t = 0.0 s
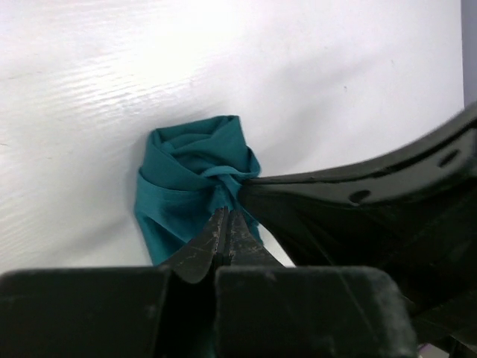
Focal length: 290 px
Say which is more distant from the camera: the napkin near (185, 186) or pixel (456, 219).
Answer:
The napkin near (185, 186)
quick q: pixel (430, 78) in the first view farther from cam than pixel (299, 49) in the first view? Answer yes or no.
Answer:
Yes
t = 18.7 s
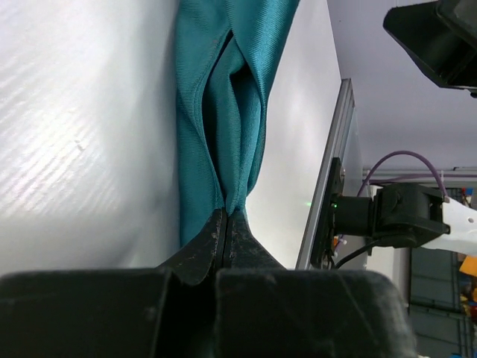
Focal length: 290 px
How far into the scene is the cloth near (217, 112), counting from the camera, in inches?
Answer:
~5.6 inches
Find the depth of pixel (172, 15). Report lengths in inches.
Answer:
~6.5 inches
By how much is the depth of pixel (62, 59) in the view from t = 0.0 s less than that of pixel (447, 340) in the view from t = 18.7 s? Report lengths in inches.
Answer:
70.4 inches
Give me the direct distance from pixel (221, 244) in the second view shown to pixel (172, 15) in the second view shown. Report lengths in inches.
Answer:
~5.4 inches
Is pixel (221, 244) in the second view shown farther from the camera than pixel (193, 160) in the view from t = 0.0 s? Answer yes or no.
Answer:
No
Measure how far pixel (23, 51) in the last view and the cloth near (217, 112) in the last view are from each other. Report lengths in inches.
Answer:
~3.0 inches
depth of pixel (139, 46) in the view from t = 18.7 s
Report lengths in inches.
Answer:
~5.7 inches
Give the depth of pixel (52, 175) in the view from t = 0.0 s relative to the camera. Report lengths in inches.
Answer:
~6.3 inches
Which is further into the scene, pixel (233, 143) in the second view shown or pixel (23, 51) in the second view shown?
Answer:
Pixel (233, 143) in the second view shown
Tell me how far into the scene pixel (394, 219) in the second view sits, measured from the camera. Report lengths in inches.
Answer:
~15.2 inches
